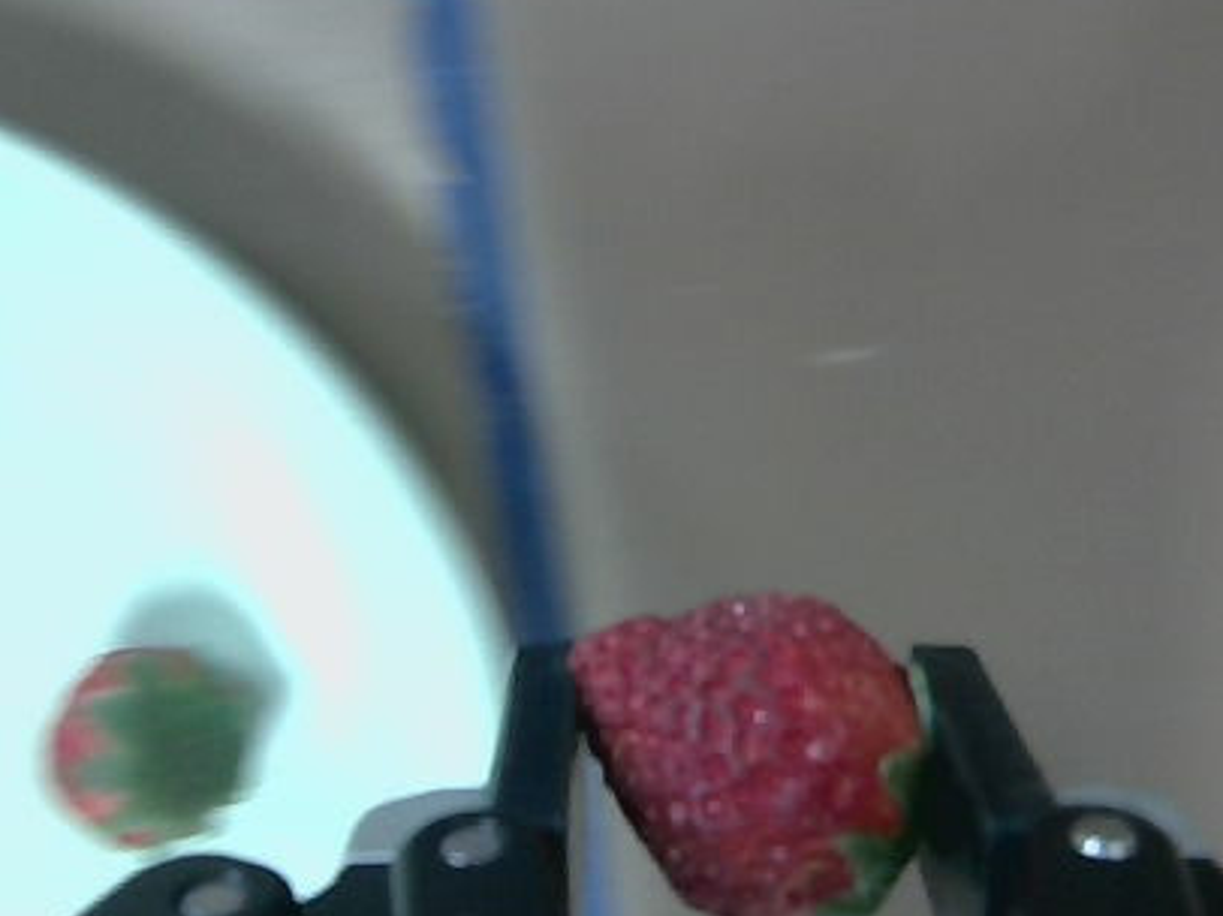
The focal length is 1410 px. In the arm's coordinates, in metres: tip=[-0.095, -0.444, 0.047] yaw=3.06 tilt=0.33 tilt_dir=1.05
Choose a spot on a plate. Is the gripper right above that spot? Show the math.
Plate: pixel (64, 450)
Going straight down, the gripper lands at: (785, 472)
Error right in the image ≈ -0.109 m
Error up in the image ≈ 0.001 m
Image right, in the arm's axes = (cos(yaw), sin(yaw)) = (cos(3.06), sin(3.06)) = (-0.997, 0.082)
Image up, in the arm's axes = (-sin(yaw), cos(yaw)) = (-0.082, -0.997)
Move = error right × image right + error up × image up = -0.109 × (-0.997, 0.082) + 0.001 × (-0.082, -0.997) = (0.109, -0.010) m
New position = tip + move = (-0.095, -0.444) + (0.109, -0.010) = (0.014, -0.454) m
Distance to move = √(0.109² + (-0.010)²) = 0.109 m
Lined up (within 0.02 m)? 0.109 ≥ 0.02, so no
